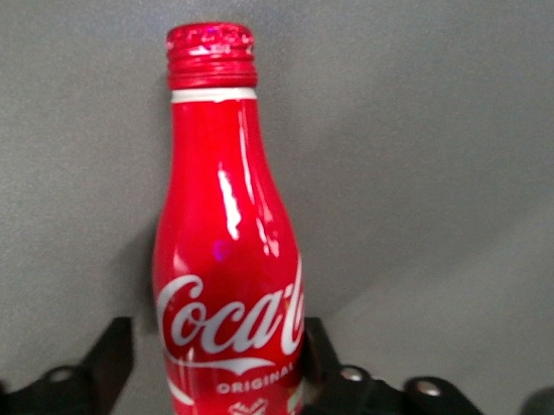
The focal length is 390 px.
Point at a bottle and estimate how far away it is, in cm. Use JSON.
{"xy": [228, 288], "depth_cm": 11.1}
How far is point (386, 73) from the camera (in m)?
0.156
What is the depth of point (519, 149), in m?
0.172
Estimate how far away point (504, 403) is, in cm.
20.0
